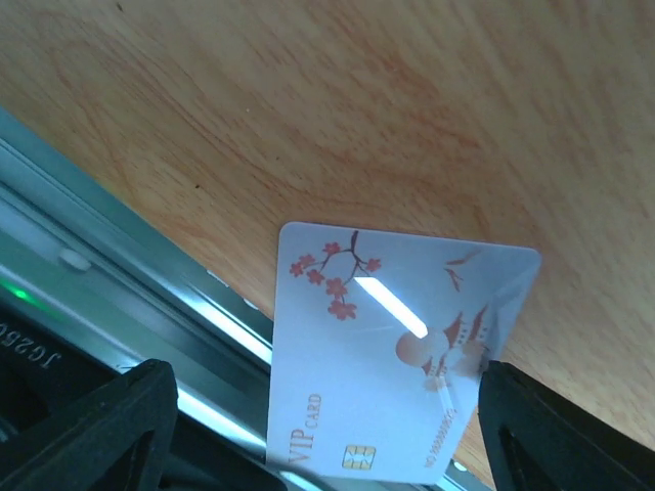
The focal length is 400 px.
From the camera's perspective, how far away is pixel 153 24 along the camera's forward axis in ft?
0.205

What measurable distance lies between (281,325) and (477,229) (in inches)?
1.86

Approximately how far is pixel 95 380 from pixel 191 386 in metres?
0.024

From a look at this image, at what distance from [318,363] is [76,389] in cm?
5.9

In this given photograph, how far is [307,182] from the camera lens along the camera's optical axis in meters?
0.075

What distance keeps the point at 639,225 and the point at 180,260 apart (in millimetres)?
101

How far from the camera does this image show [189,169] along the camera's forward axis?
75mm

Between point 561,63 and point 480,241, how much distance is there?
0.033m

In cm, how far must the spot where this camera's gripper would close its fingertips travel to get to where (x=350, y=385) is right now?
0.8

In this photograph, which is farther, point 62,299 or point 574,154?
point 62,299

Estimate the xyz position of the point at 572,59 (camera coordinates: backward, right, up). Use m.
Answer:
(-0.062, 0.039, 0.029)

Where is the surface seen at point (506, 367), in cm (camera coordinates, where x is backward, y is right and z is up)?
(-8.8, 4.0, -2.8)

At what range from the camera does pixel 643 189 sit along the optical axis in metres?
0.072

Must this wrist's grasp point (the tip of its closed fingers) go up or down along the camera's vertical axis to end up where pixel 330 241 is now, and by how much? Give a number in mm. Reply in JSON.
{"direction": "up", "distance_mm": 34}

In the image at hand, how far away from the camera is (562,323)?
8.9 cm

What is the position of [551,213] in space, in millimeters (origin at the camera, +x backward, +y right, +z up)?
(-75, 43, 6)

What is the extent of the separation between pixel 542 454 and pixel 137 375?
7.9cm

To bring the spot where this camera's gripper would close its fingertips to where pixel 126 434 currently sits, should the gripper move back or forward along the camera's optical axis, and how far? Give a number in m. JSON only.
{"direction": "back", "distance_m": 0.020}

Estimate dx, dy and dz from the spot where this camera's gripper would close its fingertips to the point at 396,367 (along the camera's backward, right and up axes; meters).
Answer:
(-0.002, 0.017, 0.003)

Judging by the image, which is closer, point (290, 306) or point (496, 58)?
point (496, 58)

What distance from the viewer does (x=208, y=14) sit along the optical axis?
2.42 inches

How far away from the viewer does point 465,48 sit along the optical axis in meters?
0.062

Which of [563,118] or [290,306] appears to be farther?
[290,306]

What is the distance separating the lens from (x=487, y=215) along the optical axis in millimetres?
76

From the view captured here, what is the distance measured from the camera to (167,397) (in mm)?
93
